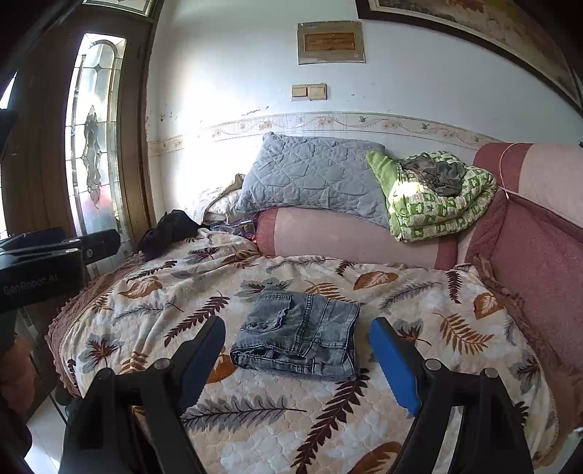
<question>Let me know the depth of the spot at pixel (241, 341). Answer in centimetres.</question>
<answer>Approximately 38.0 centimetres.</answer>
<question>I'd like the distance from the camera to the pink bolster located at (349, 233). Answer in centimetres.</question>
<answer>Approximately 78.5 centimetres.</answer>
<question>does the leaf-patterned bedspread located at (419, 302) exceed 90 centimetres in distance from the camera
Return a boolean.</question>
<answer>False</answer>
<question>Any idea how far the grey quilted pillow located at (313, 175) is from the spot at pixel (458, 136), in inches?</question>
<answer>Approximately 30.4 inches.</answer>
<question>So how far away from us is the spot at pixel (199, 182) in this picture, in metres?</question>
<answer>Approximately 1.177 metres.</answer>
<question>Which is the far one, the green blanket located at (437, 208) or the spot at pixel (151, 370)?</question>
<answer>The green blanket located at (437, 208).</answer>
